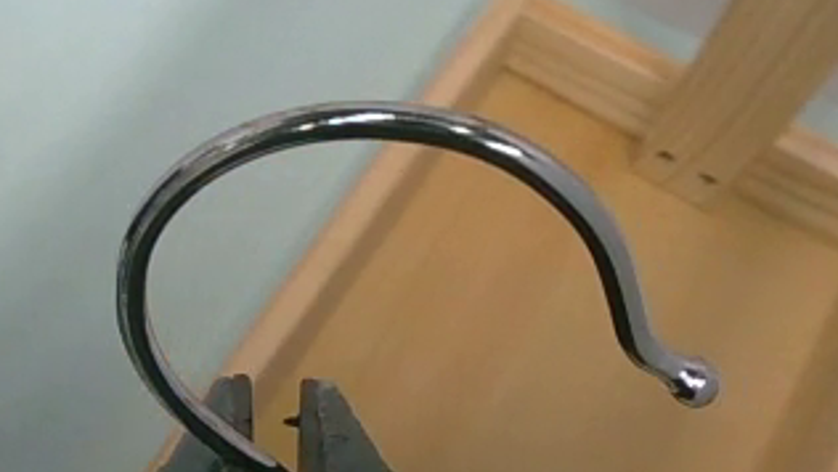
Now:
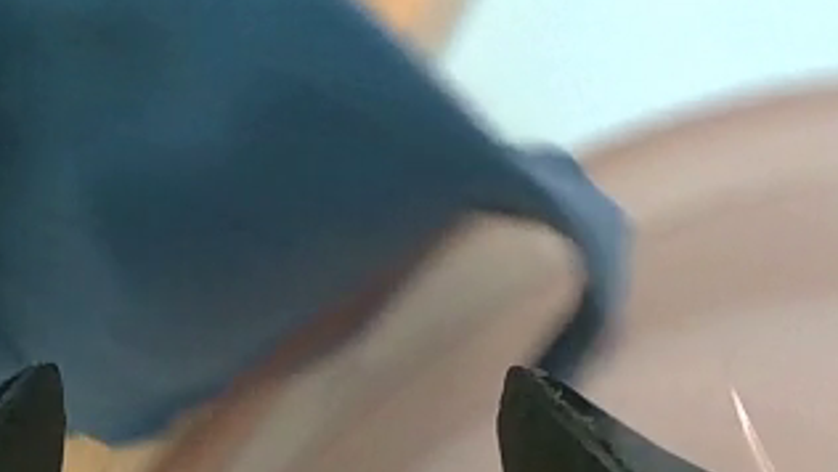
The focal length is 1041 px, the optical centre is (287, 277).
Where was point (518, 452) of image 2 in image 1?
on the gripper
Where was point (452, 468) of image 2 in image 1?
out of view
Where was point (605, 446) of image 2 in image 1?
on the gripper
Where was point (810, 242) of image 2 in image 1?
out of view
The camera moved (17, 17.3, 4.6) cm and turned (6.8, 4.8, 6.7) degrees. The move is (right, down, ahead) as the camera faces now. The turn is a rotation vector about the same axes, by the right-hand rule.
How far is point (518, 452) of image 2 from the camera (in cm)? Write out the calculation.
Match in image 1: it moves with the camera, so can't triangulate
Depth: about 14.1 cm
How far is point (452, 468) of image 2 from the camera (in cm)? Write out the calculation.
Match in image 1: out of view, so can't triangulate
Depth: about 32.4 cm
